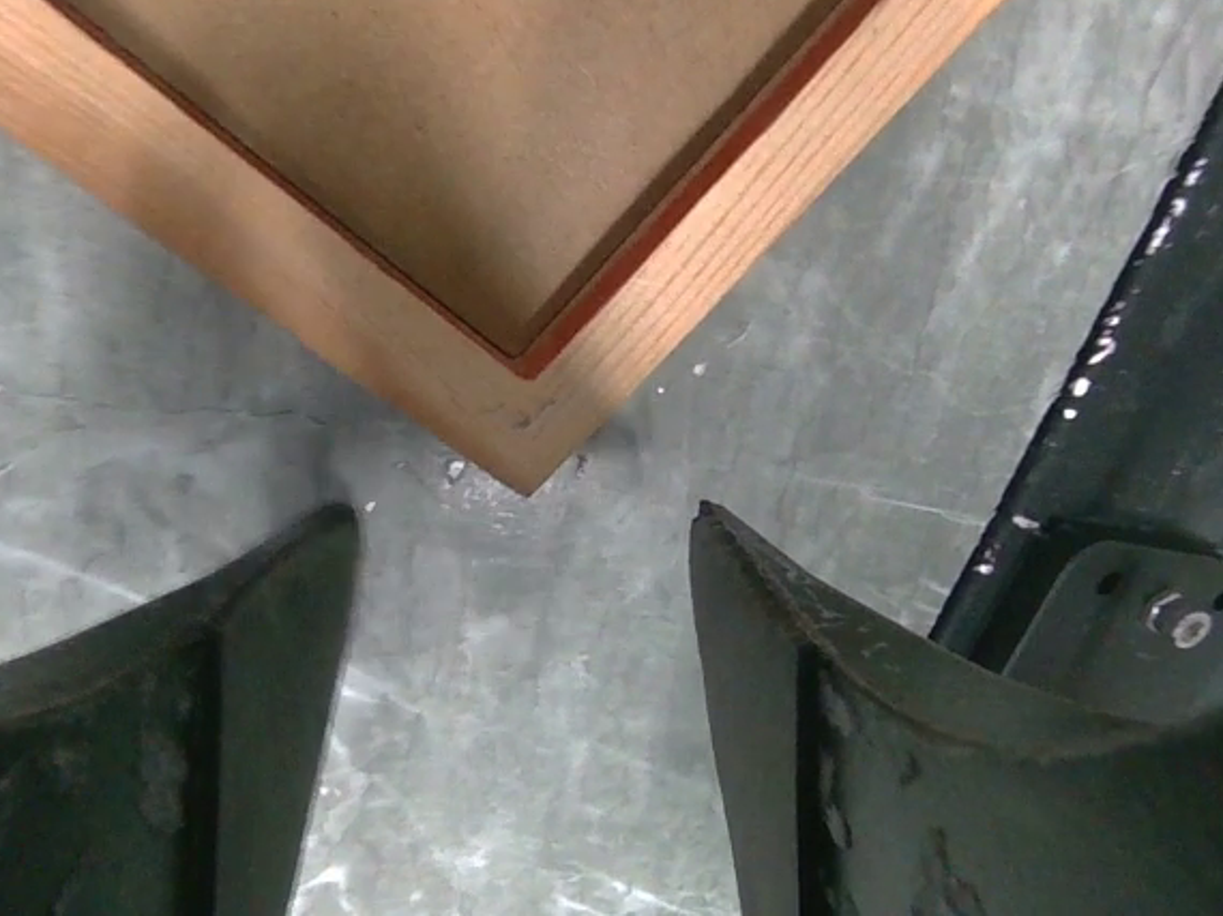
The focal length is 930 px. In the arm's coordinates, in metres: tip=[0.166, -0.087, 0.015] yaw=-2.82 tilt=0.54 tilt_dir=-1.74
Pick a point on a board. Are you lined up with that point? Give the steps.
Board: pixel (473, 110)
Going straight down, the gripper lands at: (504, 485)
Error right in the picture ~ -0.005 m
Error up in the picture ~ 0.063 m
Picture right, in the arm's axes = (cos(yaw), sin(yaw)) = (cos(-2.82), sin(-2.82)) = (-0.949, -0.316)
Picture up, in the arm's axes = (-sin(yaw), cos(yaw)) = (0.316, -0.949)
Move = error right * picture right + error up * picture up = -0.005 * (-0.949, -0.316) + 0.063 * (0.316, -0.949) = (0.025, -0.058) m
Target = tip + move = (0.166, -0.087) + (0.025, -0.058) = (0.191, -0.145) m
Distance to move = sqrt(0.025**2 + (-0.058)**2) = 0.063 m
Lined up (within 0.02 m)? 0.063 >= 0.02, so no
